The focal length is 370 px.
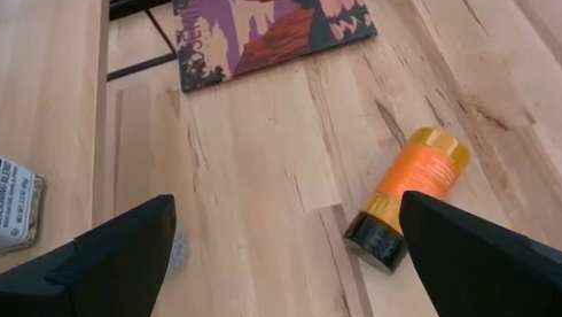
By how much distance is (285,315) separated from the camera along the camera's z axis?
297mm

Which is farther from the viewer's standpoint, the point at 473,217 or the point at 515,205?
the point at 515,205

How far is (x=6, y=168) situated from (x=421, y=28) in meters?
0.38

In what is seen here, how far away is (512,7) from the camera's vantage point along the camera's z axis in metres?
0.38

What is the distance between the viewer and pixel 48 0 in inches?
11.27

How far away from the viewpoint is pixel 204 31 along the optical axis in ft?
1.41

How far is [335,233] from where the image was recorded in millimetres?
317

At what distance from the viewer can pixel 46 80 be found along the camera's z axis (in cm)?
24.8

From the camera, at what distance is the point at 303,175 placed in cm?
34.3

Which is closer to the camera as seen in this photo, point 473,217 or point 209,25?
point 473,217

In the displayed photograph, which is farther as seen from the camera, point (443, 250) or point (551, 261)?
point (443, 250)

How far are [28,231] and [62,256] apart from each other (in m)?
0.15

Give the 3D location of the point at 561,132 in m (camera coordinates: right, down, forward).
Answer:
(0.233, -0.022, 0.320)

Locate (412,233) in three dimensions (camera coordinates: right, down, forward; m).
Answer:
(0.037, 0.021, 0.109)

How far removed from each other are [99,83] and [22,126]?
0.188ft

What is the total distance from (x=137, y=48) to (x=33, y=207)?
306 millimetres

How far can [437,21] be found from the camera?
388 millimetres

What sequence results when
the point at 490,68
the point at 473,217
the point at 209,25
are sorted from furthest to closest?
the point at 209,25
the point at 490,68
the point at 473,217

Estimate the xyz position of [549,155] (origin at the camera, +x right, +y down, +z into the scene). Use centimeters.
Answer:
(21.9, -0.3, 31.4)

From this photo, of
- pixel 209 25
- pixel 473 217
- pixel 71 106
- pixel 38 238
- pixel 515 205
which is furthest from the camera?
pixel 209 25

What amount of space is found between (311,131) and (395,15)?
16.3 centimetres

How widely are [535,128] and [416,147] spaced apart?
117 millimetres

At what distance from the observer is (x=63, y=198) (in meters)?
0.20
